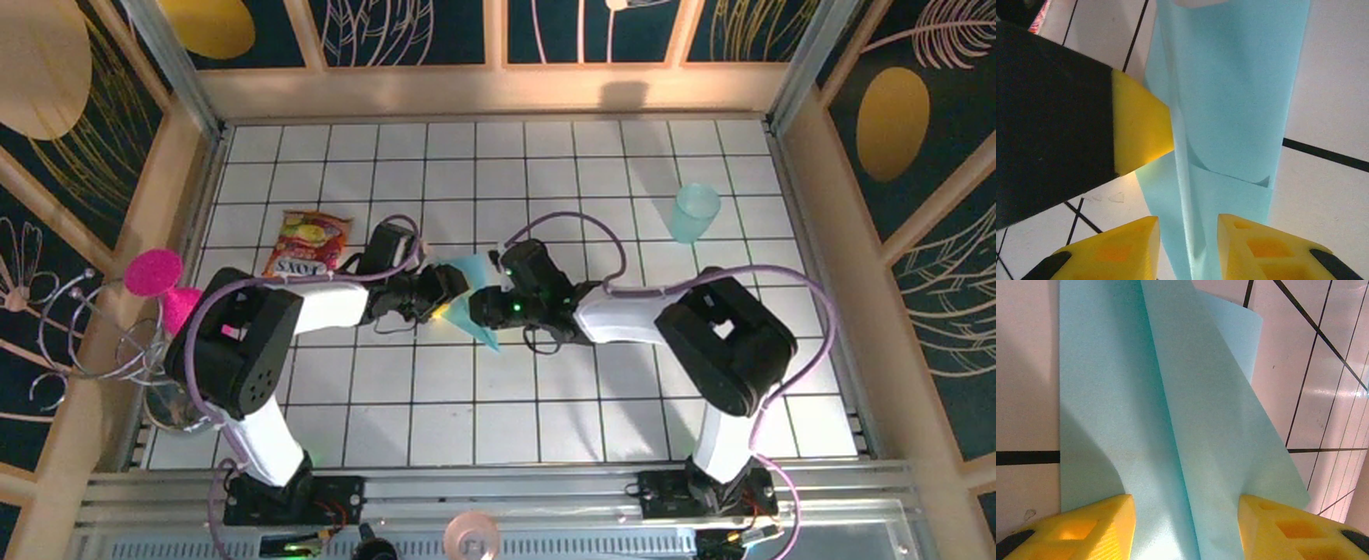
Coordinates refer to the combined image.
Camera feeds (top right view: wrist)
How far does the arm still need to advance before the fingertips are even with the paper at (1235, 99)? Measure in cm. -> That'd be 5.3 cm.
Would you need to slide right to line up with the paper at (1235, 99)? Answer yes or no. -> yes
